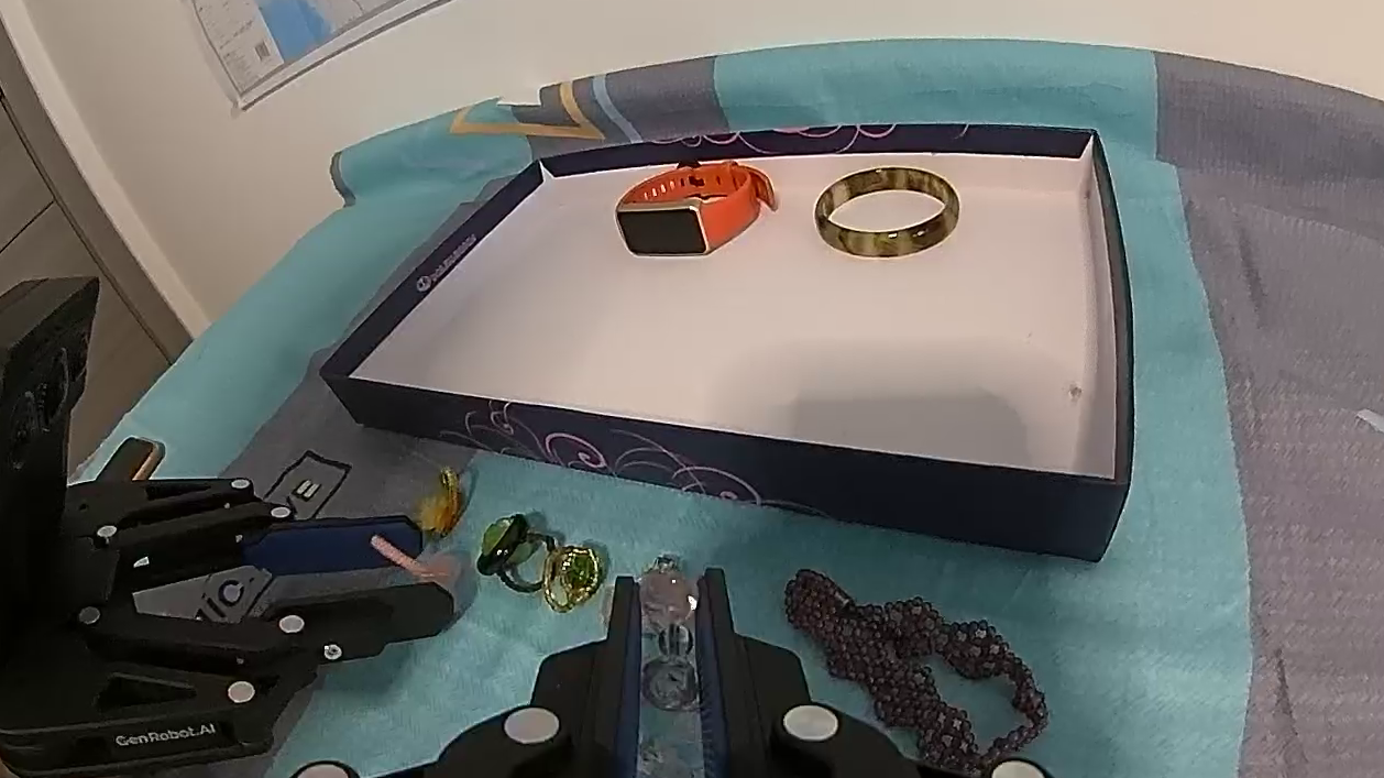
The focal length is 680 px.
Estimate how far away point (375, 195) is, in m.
0.567
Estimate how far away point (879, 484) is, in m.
0.156
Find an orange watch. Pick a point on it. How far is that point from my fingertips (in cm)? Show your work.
Where the fingertips would meet: pixel (668, 616), depth ≈ 12.9 cm
Orange watch: pixel (692, 207), depth ≈ 27.1 cm
Ahead = object depth − fingertip depth = 27.1 − 12.9 = 14.2 cm
Right of the fingertips ≈ 1.1 cm
Down from the fingertips ≈ -12.9 cm
Distance = √(ahead² + right² + down²) = √(14.2² + 1.1² + (-12.9)²) = 19.2 cm
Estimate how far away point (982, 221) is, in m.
0.244
